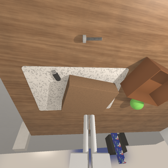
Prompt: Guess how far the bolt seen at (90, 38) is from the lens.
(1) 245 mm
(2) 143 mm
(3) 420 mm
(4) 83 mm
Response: 1

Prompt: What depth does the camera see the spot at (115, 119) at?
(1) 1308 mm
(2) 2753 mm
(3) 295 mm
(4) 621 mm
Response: 4

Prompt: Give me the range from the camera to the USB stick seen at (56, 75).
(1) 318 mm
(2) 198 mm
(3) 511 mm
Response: 1

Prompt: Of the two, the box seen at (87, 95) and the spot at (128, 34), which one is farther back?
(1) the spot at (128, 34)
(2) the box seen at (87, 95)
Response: 2

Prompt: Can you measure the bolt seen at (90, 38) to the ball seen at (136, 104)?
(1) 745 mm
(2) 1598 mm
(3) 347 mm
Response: 3

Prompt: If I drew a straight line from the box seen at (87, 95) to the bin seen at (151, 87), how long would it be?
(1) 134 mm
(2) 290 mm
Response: 2

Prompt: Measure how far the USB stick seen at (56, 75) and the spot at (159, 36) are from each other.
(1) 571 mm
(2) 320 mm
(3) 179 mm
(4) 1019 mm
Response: 2

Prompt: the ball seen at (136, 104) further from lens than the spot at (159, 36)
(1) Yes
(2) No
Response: 1

